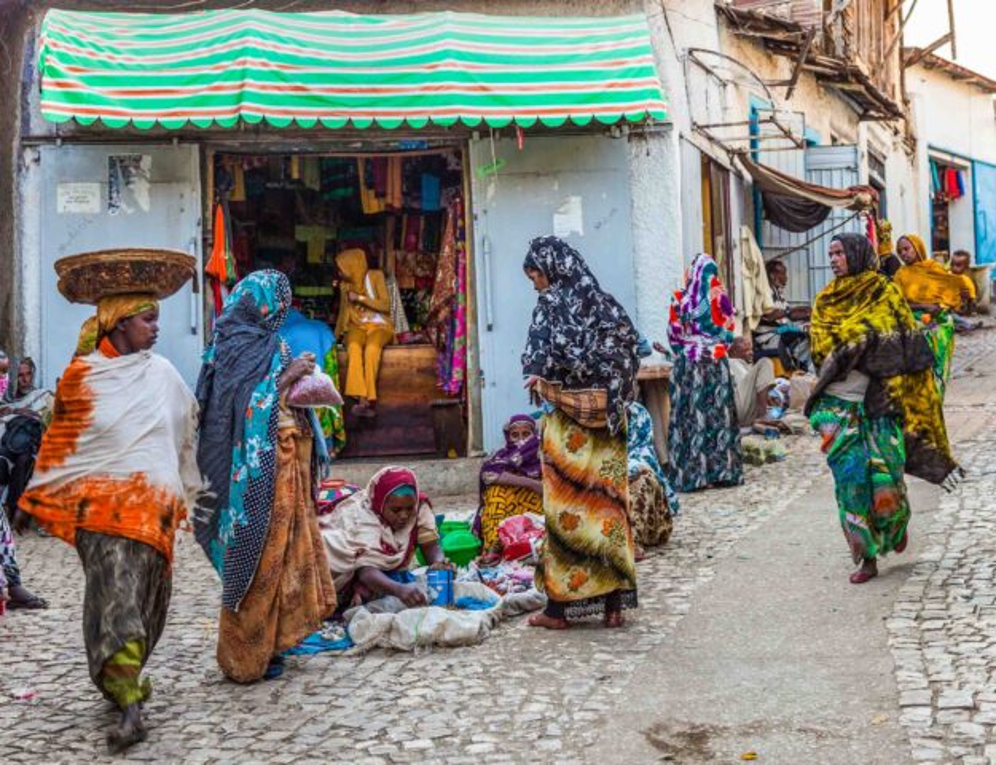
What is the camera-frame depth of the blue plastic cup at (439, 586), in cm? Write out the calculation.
Edge pixels: (439, 568), (439, 606)
Real size across the view ≈ 17.6 cm
Size in pixels = 606 − 568 = 38 px
Focal length ≈ 1410 px
Distance from the camera = focal length × real size / size in pixels = 1410 × 17.6 / 38 = 653.1 cm
